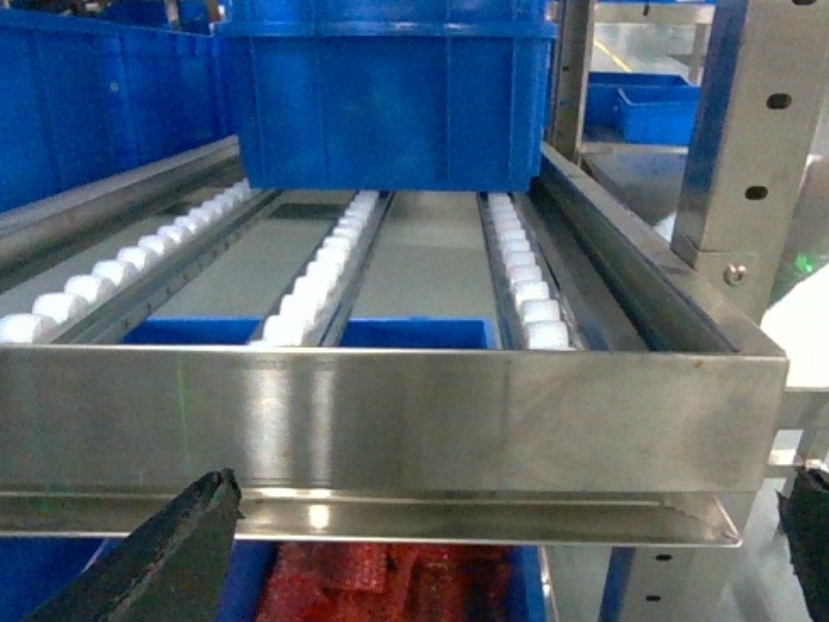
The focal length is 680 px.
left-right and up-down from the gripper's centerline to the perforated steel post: right by 6 inches, up by 0 inches
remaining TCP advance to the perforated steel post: 11 inches
